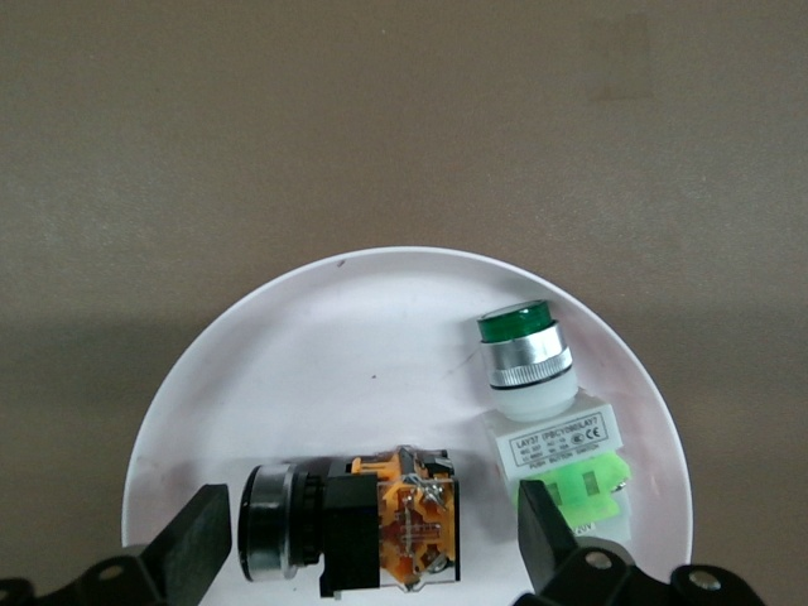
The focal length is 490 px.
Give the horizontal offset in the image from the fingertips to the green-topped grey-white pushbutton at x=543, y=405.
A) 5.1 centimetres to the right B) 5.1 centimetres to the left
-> A) 5.1 centimetres to the right
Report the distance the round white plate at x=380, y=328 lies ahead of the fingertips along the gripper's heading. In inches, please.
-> 0.5 inches
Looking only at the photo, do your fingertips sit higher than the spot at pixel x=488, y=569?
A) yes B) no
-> A) yes
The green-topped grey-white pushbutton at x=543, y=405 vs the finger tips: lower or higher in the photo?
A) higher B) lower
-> A) higher
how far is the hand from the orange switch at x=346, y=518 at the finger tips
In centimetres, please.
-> 2.0 centimetres
